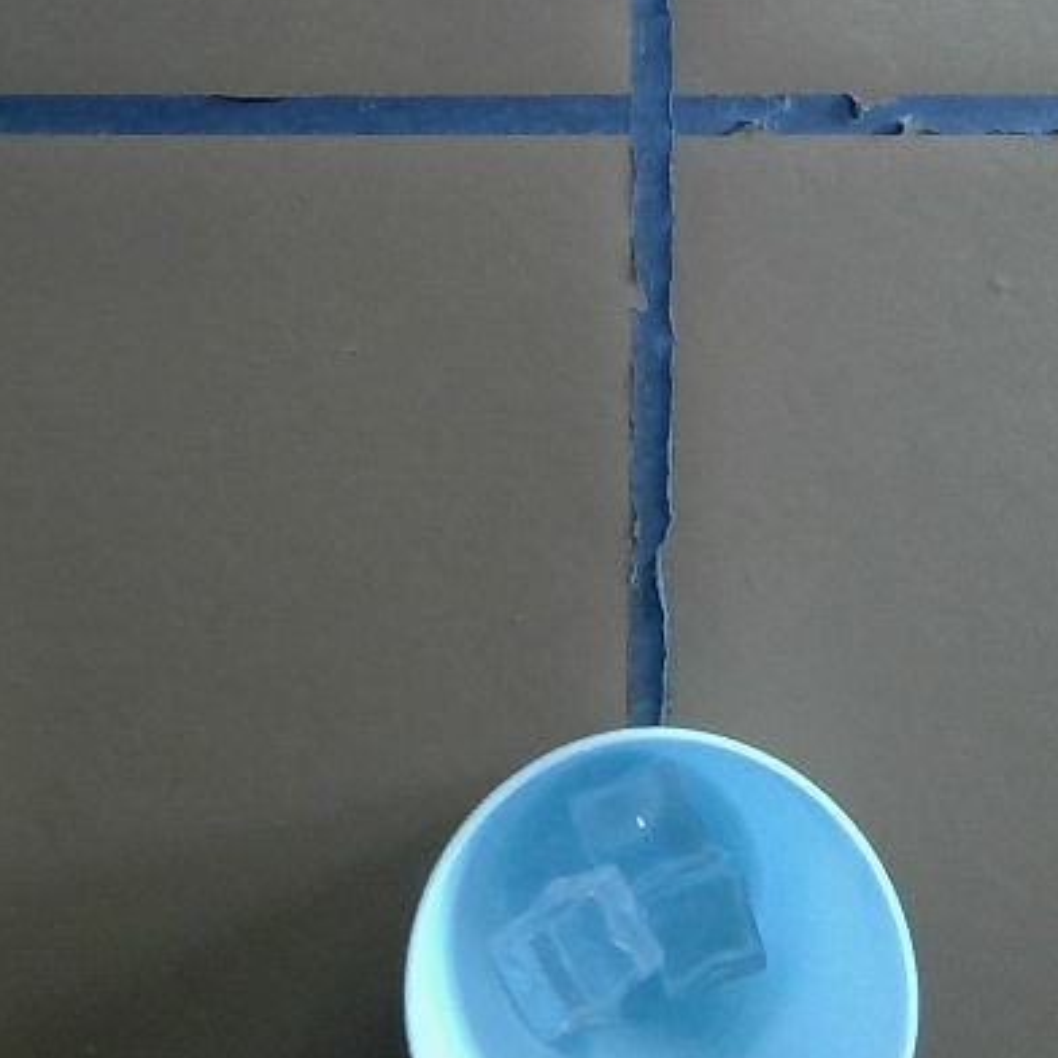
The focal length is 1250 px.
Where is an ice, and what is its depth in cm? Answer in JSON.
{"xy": [584, 945], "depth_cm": 25.9}
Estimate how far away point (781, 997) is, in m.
0.243
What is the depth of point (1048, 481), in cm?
27.9
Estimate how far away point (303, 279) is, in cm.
29.0
